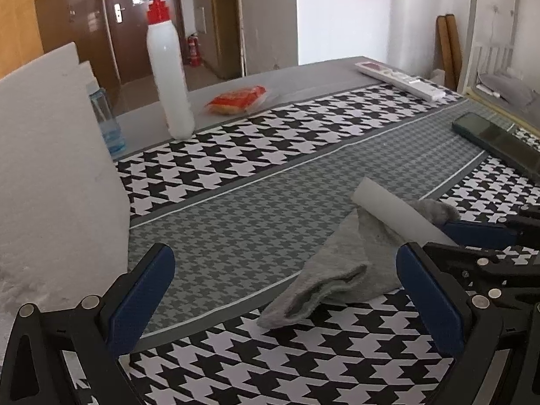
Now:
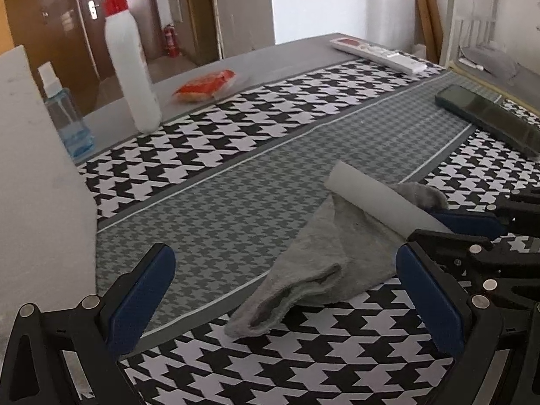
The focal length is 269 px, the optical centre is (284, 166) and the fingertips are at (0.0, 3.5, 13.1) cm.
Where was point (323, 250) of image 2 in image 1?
[349, 256]
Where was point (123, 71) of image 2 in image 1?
[162, 78]
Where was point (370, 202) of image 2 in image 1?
[390, 216]
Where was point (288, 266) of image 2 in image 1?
[318, 266]
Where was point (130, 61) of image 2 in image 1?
[170, 69]
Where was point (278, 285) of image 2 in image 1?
[310, 281]
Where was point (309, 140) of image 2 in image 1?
[336, 158]
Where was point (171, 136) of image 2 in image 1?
[205, 145]
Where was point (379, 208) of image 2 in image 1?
[398, 222]
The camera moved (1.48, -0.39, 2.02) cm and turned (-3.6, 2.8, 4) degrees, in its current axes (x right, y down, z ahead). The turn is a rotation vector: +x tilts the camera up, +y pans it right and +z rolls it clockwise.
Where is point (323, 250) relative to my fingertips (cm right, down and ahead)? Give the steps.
Same point in image 1: (349, 256)
Lens distortion: too large to triangulate
Depth ≈ 14.8 cm
Right of the camera ≈ 2.2 cm
Down from the camera ≈ 4.9 cm
Offset = (right, down, depth) - fingertips = (2.2, 4.9, 14.8) - (0.0, 3.5, 13.1) = (2.2, 1.4, 1.7) cm
Would the fingertips close on that exact spot? maybe
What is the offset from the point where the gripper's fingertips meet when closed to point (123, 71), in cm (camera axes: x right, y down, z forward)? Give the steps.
Same point in image 1: (162, 78)
Lens distortion: too large to triangulate
Depth ≈ 23.5 cm
Right of the camera ≈ -17.1 cm
Down from the camera ≈ -10.1 cm
Offset = (right, down, depth) - fingertips = (-17.1, -10.1, 23.5) - (0.0, 3.5, 13.1) = (-17.1, -13.6, 10.4) cm
Would the fingertips close on that exact spot? no
